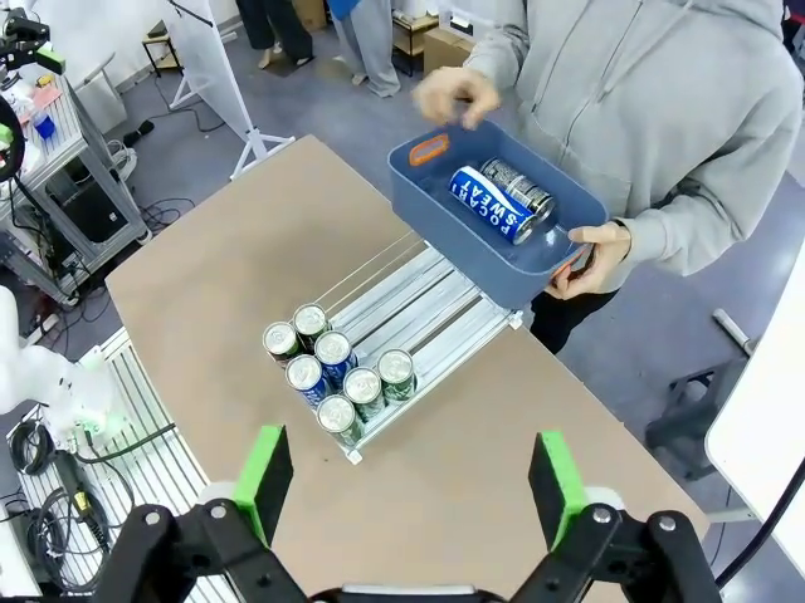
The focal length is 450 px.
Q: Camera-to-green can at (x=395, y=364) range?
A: 62.1 cm
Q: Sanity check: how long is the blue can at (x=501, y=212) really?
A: 13.9 cm
